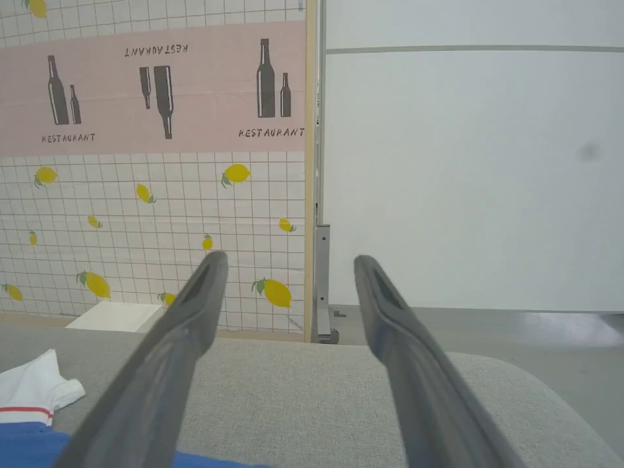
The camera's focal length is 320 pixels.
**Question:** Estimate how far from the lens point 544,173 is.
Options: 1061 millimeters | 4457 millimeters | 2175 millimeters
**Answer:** 1061 millimeters

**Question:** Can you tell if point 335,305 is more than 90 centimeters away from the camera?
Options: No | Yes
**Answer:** Yes

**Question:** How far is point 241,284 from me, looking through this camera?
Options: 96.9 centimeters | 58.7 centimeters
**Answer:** 96.9 centimeters

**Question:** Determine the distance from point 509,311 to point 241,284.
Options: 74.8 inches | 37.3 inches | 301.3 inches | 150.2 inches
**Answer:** 37.3 inches

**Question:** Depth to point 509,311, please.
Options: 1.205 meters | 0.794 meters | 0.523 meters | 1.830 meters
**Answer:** 1.205 meters

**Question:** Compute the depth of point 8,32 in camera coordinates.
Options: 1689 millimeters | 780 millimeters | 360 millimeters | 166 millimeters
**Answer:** 780 millimeters

